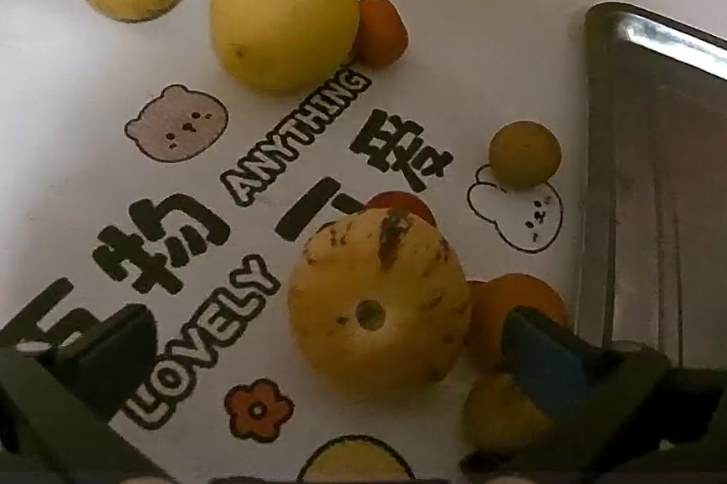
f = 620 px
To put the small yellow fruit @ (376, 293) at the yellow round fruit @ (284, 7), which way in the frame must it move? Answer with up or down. Up
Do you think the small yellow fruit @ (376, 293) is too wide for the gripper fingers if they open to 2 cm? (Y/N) Y
